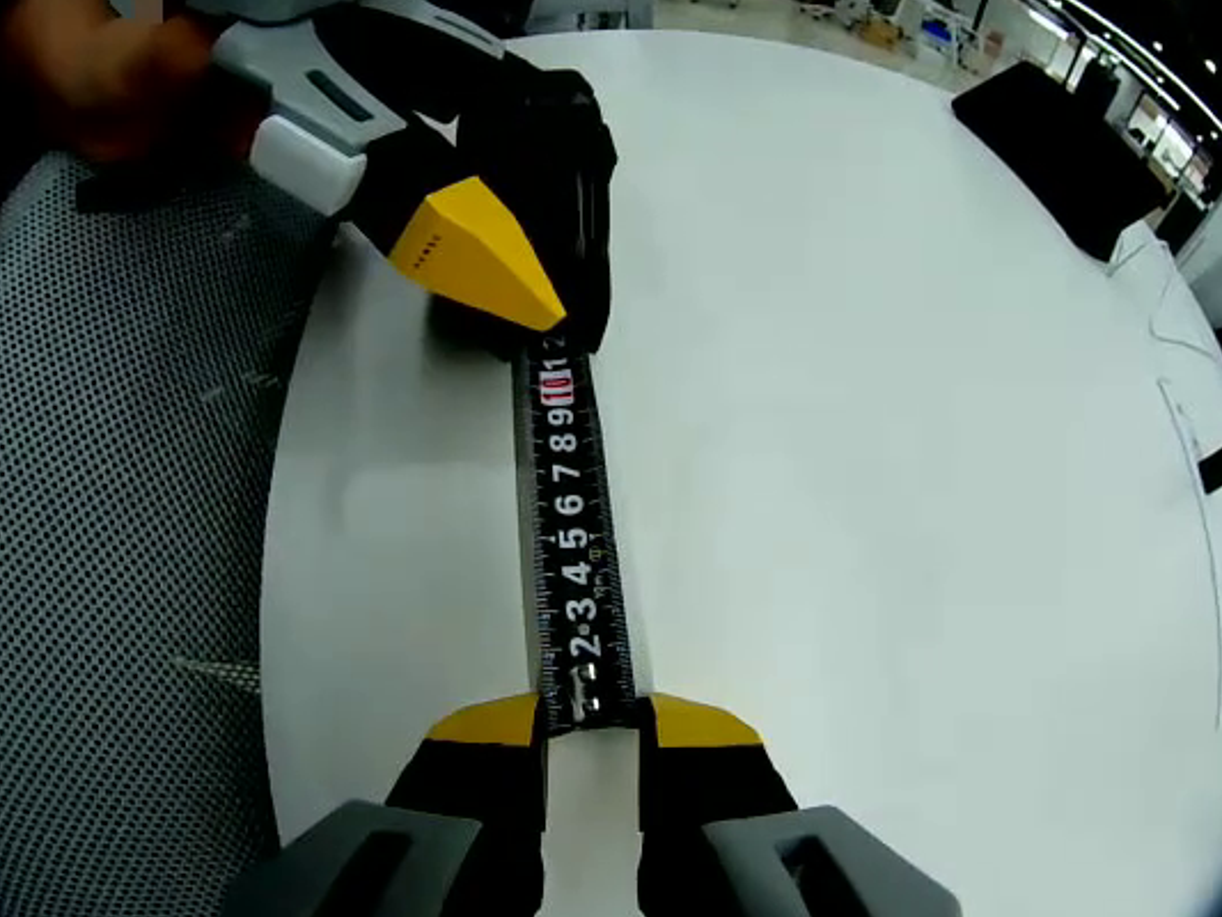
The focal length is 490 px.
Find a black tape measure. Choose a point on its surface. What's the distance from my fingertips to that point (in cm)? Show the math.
Where the fingertips would meet: pixel (609, 671), depth ~ 12.5 cm
Black tape measure: pixel (585, 675), depth ~ 10.8 cm
Ahead = object depth - fingertip depth = 10.8 - 12.5 = -1.7 cm
Right of the fingertips ~ -0.6 cm
Down from the fingertips ~ -0.7 cm
Straight-line distance = sqrt(ahead**2 + right**2 + down**2) = sqrt((-1.7)**2 + (-0.6)**2 + (-0.7)**2) = 1.9 cm
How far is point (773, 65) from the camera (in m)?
0.31
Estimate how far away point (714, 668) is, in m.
0.12
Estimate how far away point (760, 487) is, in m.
0.15
